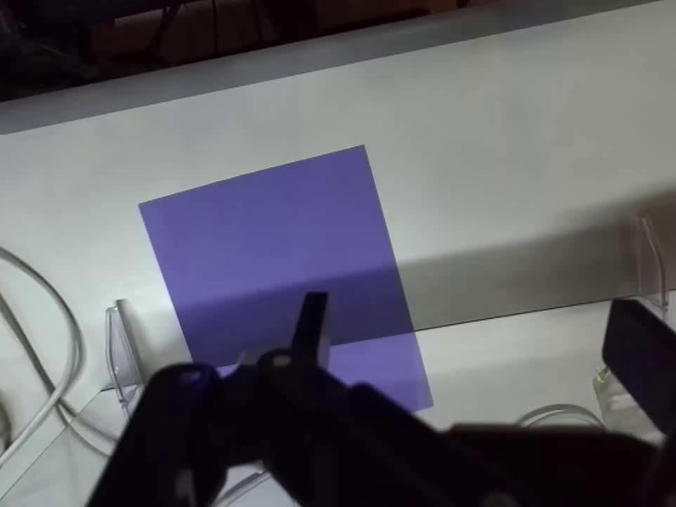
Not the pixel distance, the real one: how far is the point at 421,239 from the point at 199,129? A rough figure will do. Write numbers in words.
Two hundred seventy-three millimetres
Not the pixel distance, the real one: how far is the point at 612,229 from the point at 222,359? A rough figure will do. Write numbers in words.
Four hundred eighty-six millimetres
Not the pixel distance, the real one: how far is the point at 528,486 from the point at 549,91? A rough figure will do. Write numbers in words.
Five hundred seventy millimetres
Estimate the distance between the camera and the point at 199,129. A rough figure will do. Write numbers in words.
Five hundred seventy-one millimetres
